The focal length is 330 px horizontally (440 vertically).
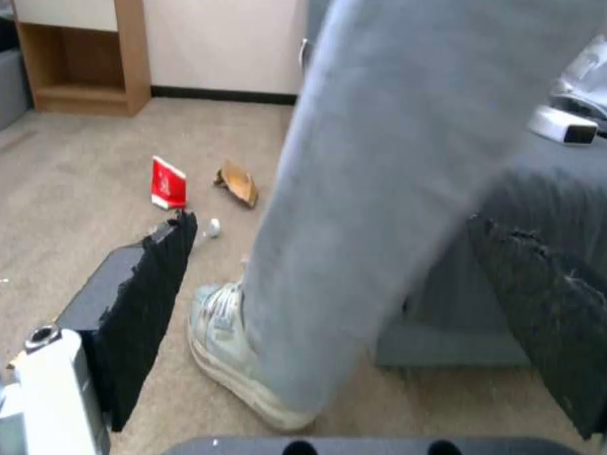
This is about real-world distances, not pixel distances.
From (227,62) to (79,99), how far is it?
2.329 ft

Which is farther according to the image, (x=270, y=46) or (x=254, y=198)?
(x=270, y=46)

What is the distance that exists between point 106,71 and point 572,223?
1861mm

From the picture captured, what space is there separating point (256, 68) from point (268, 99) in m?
0.141

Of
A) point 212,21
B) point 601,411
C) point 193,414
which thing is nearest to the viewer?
point 601,411

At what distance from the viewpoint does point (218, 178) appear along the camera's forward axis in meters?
1.049

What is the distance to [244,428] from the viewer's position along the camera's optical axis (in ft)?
1.636

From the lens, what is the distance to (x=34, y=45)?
1370mm

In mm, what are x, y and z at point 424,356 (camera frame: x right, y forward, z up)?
(220, 594, -177)

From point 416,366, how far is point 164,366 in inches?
17.89

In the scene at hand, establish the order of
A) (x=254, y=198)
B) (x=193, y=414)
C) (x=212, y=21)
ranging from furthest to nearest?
(x=212, y=21) > (x=254, y=198) > (x=193, y=414)

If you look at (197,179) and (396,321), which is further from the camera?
(197,179)

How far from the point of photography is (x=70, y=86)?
148.3cm

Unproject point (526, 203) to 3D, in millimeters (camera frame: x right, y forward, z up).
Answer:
(296, 430, 25)

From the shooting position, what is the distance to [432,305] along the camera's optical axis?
18.38 inches

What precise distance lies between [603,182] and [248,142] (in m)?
1.163

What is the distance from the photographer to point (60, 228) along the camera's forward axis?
82.0cm

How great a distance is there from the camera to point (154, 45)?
168.5cm

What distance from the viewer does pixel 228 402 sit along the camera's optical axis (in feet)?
1.732

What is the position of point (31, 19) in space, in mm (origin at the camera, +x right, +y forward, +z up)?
(-1089, 1303, 629)

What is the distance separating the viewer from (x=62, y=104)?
1434 mm

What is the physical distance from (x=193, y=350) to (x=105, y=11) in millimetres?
1277

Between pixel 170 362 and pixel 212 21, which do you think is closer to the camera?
pixel 170 362
